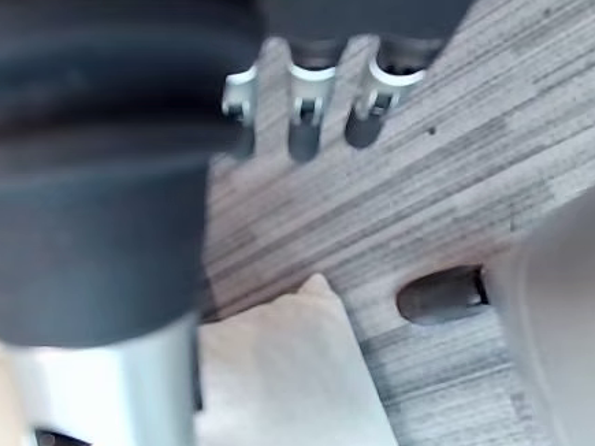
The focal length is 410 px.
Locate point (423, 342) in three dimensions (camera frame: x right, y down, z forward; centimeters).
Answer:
(16.7, 16.2, 57.5)

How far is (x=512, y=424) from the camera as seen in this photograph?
1.745 ft

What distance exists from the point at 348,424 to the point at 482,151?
386 mm

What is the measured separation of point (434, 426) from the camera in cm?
55.6

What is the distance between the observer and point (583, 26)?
570 millimetres

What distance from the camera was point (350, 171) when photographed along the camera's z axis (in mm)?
636

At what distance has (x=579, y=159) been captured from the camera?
551 millimetres

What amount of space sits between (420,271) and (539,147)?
20.6 centimetres

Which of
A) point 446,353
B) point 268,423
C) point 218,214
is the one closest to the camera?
point 268,423

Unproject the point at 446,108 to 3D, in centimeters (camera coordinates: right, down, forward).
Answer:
(19.7, -15.2, 60.6)

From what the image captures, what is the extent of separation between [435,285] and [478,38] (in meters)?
0.33

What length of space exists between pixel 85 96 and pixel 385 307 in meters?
0.59

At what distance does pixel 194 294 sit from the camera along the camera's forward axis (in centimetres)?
5.8

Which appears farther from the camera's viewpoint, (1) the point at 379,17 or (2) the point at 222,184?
(2) the point at 222,184

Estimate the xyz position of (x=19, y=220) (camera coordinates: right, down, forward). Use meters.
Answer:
(-0.032, 0.000, 0.043)

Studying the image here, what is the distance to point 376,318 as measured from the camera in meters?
0.60

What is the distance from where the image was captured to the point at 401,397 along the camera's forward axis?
1.879 ft

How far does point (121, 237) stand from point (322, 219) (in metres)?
0.60

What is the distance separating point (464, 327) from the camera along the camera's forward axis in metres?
0.56

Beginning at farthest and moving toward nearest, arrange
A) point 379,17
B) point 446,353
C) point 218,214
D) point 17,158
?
point 218,214, point 446,353, point 379,17, point 17,158

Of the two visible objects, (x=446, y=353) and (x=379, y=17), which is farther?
(x=446, y=353)

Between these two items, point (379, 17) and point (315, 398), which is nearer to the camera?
point (379, 17)

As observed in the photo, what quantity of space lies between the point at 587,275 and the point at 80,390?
22.5 cm
